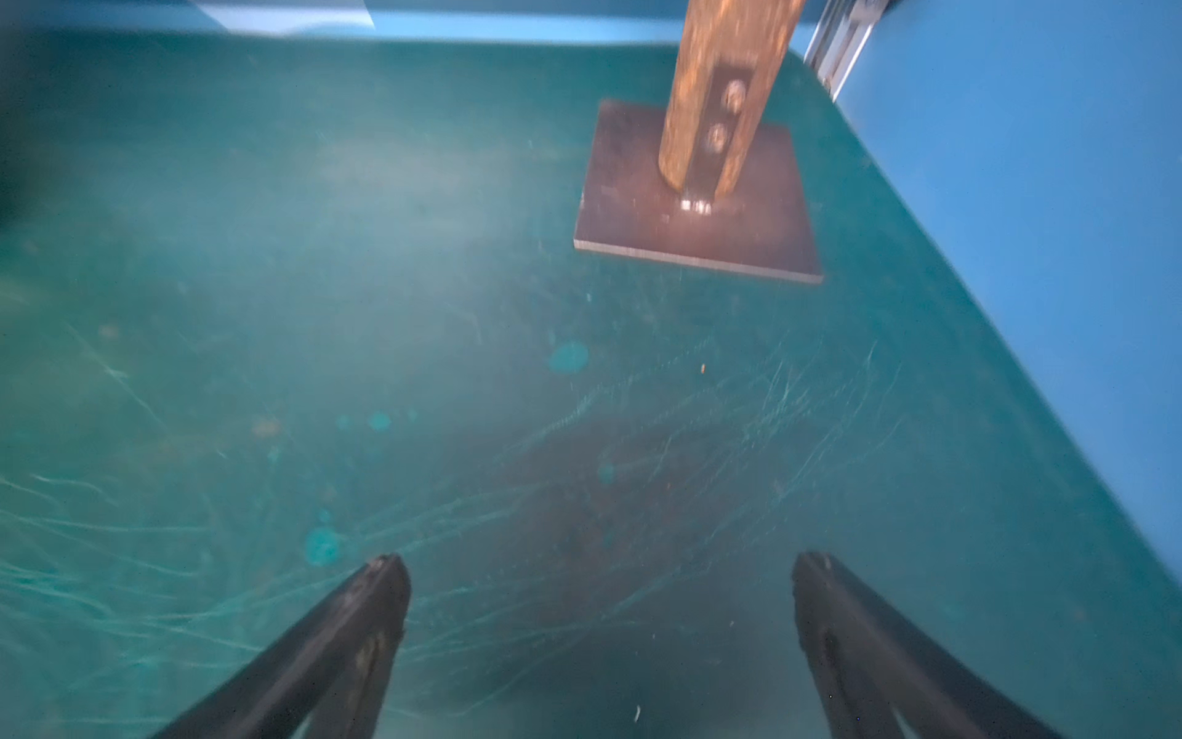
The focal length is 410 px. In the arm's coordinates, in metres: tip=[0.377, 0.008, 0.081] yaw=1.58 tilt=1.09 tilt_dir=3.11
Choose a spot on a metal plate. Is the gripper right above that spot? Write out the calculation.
Metal plate: pixel (753, 237)
Spot straight below the gripper: (577, 617)
Offset right in the picture ~ 0.103 m
Offset up in the picture ~ 0.188 m
Picture right, in the arm's axes = (cos(yaw), sin(yaw)) = (cos(1.58), sin(1.58)) = (-0.009, 1.000)
Picture up, in the arm's axes = (-sin(yaw), cos(yaw)) = (-1.000, -0.009)
Move = offset right * picture right + offset up * picture up = 0.103 * (-0.009, 1.000) + 0.188 * (-1.000, -0.009) = (-0.189, 0.101) m
Goal = tip + move = (0.377, 0.008) + (-0.189, 0.101) = (0.188, 0.109) m
Length of the move = sqrt((-0.189)**2 + 0.101**2) = 0.214 m
Lined up (within 0.02 m)? 0.214 >= 0.02, so no
